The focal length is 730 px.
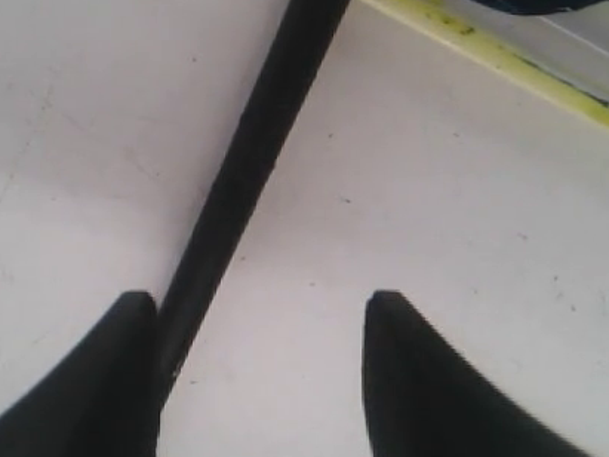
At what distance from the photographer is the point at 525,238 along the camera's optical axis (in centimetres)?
18.6

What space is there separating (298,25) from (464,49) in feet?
0.127

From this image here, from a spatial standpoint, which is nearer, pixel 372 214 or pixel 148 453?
pixel 148 453

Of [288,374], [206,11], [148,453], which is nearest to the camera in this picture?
[148,453]

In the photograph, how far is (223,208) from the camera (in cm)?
17.4

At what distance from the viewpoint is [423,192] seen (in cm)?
18.3

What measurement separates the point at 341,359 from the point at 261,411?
24 mm

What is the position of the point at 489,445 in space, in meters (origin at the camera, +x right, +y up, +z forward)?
(0.018, -0.022, 0.079)

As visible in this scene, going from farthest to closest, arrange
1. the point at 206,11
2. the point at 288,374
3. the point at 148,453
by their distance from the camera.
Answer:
the point at 288,374
the point at 206,11
the point at 148,453

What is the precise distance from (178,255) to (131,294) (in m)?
0.068

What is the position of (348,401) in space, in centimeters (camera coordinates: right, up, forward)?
(1.1, -4.3, 19.3)

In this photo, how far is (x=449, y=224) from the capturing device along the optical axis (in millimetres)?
184

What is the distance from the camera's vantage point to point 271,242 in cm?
18.3

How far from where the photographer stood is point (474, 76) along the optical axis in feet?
0.582

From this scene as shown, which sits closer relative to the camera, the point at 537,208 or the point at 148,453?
the point at 148,453

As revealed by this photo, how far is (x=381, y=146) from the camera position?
0.180 meters

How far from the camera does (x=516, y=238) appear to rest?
186 millimetres

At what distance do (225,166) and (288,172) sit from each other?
0.053 feet

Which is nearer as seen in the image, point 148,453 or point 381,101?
point 148,453

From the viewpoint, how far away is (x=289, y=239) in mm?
183

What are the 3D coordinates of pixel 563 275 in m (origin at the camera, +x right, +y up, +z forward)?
(0.063, -0.011, 0.188)

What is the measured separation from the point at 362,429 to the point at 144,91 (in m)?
0.101

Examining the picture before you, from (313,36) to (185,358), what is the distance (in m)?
0.087
